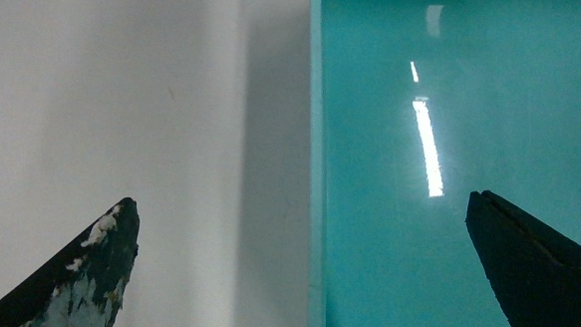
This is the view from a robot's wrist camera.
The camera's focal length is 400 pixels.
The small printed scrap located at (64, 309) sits 5.5 centimeters from the gripper's fingertips.
